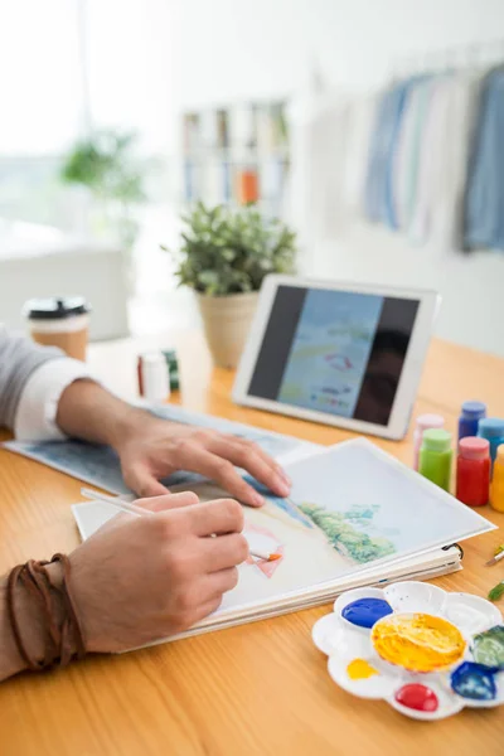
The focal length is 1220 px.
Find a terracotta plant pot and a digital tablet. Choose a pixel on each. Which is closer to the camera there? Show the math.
Terracotta plant pot: at (227, 325), depth ≈ 164.3 cm
Digital tablet: at (337, 352), depth ≈ 144.8 cm
Depths: 144.8 < 164.3
Closer: digital tablet
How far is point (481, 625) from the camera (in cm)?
99.3
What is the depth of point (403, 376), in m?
1.39
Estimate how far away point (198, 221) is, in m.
1.62
